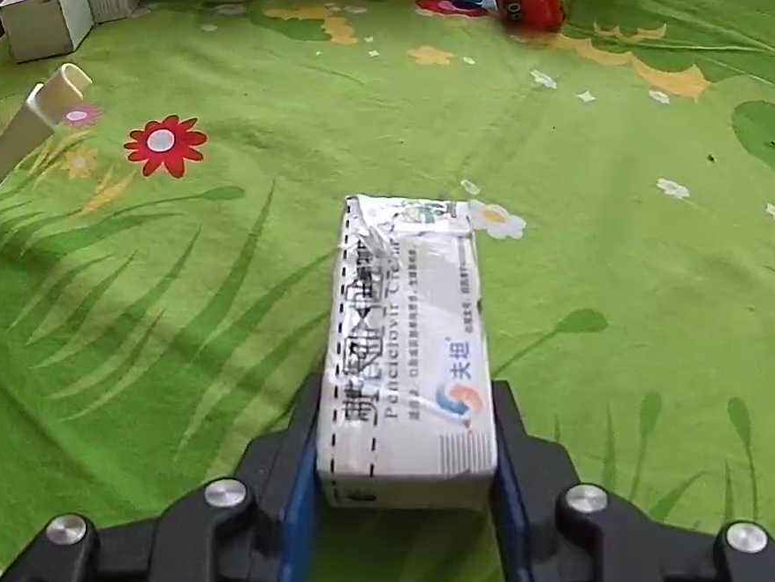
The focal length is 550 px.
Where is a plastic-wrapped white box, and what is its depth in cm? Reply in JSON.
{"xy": [403, 410], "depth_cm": 9.9}
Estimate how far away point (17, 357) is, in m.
0.13
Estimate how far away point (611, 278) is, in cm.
15.7
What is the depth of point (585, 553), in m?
0.07
